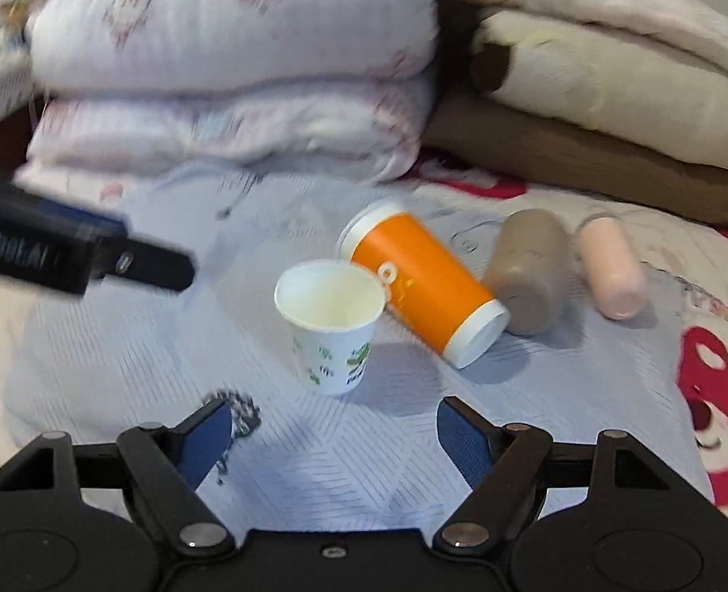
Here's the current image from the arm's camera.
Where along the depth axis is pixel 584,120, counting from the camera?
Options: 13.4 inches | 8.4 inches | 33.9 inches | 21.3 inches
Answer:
21.3 inches
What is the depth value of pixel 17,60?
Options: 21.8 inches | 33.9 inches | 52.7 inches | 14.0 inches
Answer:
33.9 inches
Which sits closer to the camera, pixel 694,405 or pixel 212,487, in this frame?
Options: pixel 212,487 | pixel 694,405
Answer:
pixel 212,487
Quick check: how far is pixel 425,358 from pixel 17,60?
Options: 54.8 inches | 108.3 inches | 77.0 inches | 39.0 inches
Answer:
54.8 inches
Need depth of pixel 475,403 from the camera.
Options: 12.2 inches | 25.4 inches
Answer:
12.2 inches
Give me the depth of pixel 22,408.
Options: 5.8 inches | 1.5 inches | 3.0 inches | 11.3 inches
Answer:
11.3 inches
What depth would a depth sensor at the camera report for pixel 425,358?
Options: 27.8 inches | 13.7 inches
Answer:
13.7 inches
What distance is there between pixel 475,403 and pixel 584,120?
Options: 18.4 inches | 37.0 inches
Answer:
18.4 inches
